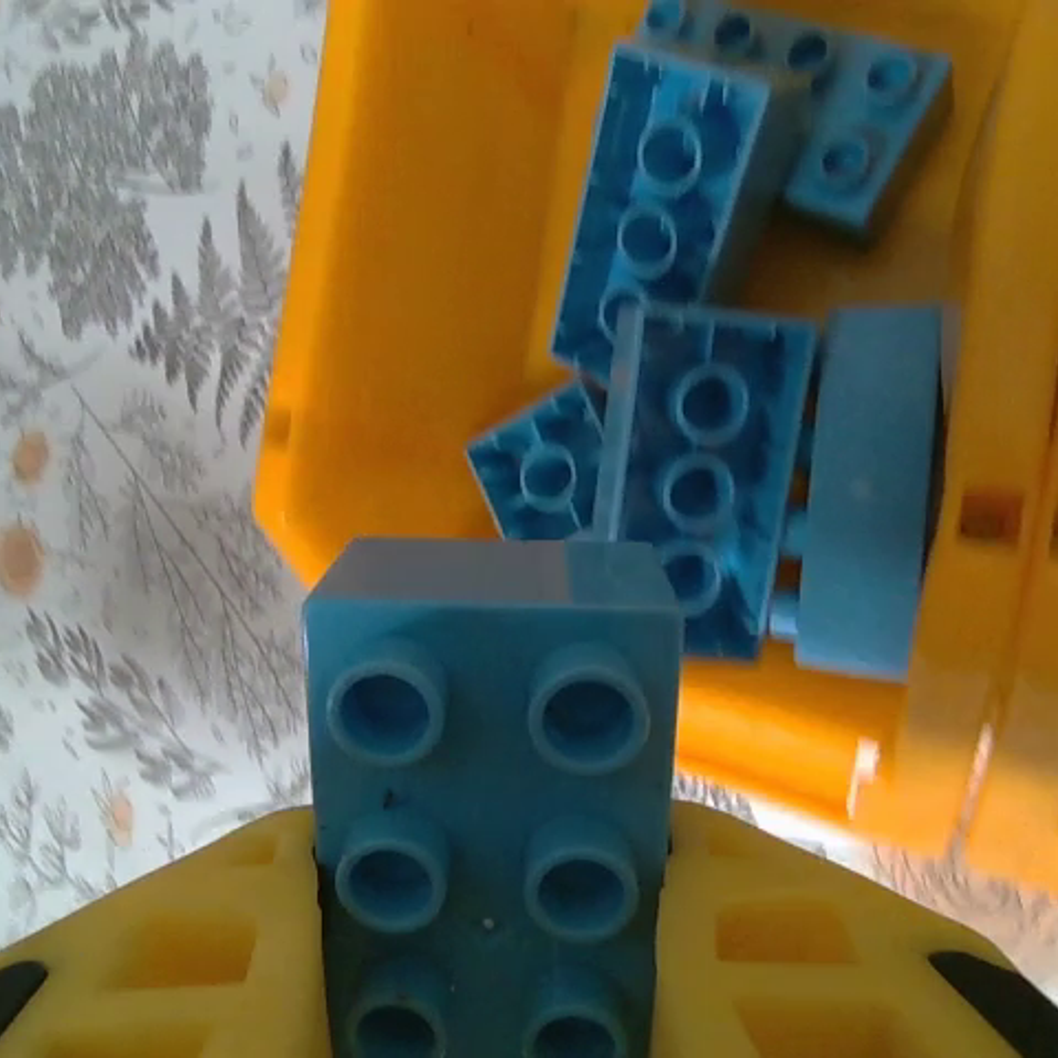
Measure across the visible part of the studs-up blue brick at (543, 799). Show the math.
Actual span ≈ 3.0 cm
Edge pixels: (314, 799), (668, 799)
Span in the image = 668 - 314 = 354 px
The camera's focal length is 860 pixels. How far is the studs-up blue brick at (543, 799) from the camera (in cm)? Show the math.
Distance from the camera = focal length × actual span / span in the image = 860 × 3.0 / 354 = 7.3 cm
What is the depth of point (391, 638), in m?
0.070
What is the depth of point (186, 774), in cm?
27.6
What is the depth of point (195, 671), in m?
0.275
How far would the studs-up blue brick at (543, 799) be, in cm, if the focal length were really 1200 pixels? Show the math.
Distance from the camera = focal length × actual span / span in the image = 1200 × 3.0 / 354 = 10.2 cm
